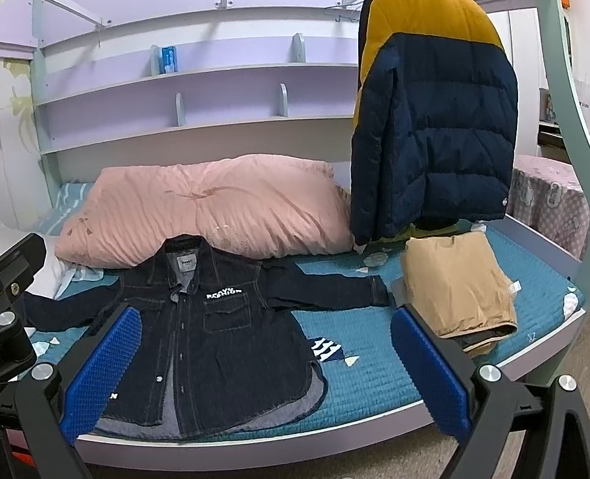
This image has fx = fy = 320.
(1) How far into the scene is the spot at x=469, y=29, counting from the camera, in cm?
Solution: Depth: 64.5 cm.
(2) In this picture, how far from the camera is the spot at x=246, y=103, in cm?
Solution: Its depth is about 129.7 cm.
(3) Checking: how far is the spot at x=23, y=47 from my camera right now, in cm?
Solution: That's 80.3 cm.
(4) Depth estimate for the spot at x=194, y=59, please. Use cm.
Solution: It's roughly 118.0 cm from the lens.
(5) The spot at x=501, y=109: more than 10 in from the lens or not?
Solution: yes
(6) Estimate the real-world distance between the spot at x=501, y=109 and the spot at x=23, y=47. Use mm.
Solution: Around 1843 mm.
